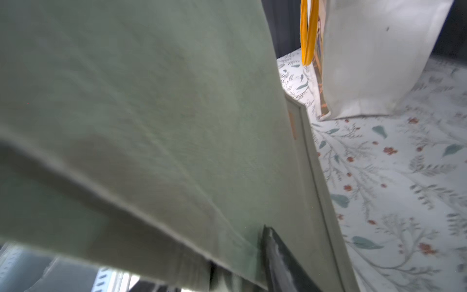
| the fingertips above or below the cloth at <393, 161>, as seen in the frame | below |
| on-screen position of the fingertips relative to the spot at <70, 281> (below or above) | above |
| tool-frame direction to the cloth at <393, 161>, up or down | down |
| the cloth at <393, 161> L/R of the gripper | right |
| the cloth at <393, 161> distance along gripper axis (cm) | 16.9 |
